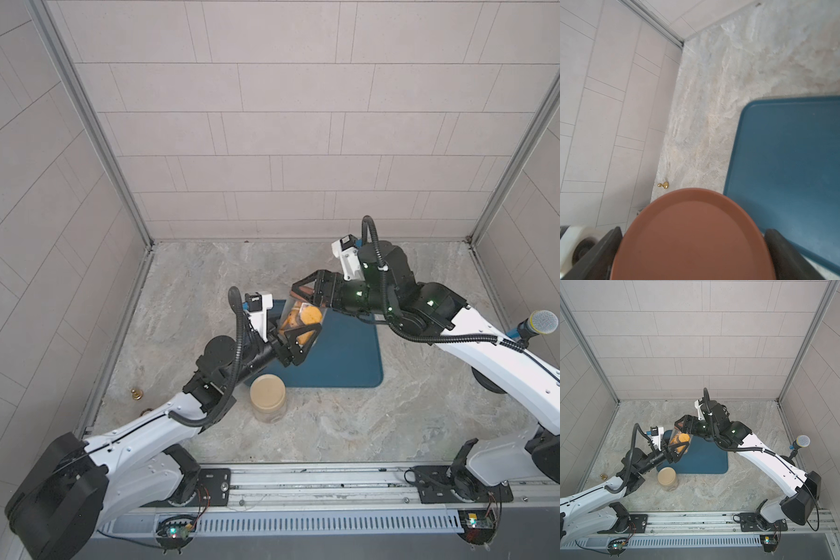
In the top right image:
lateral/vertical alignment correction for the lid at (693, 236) 0.0 inches to the right / 0.4 inches up.
